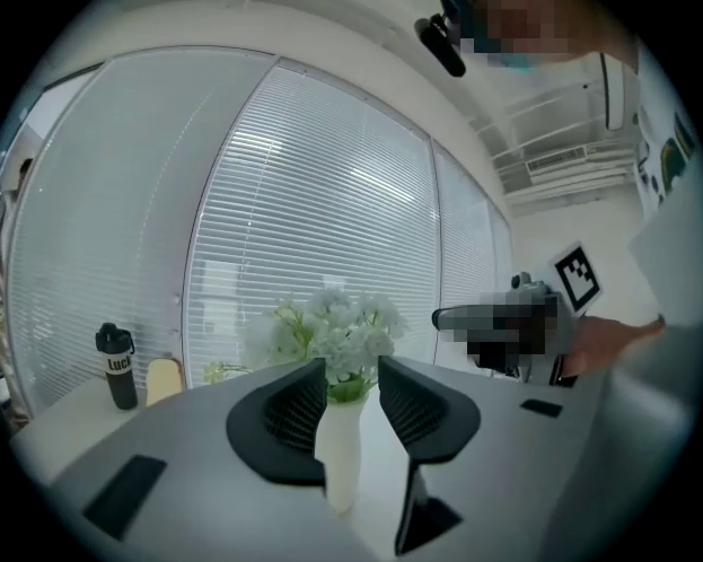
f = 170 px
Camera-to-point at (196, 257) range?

15.1 inches

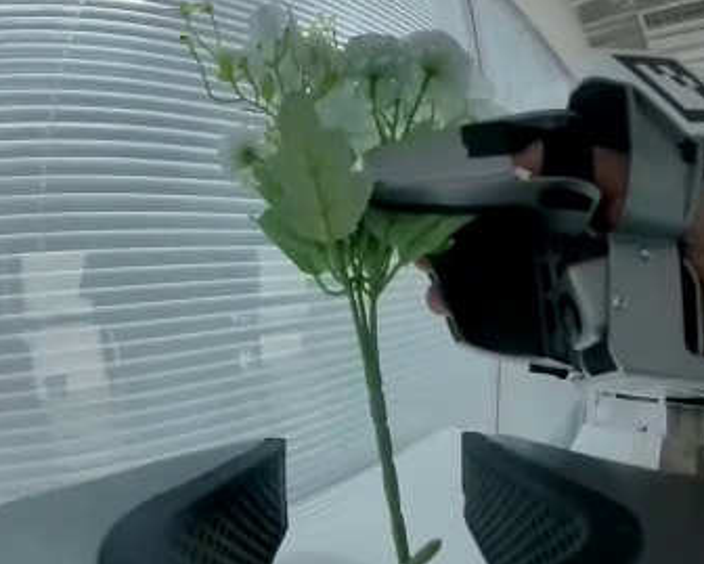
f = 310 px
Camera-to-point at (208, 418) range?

16.1 inches

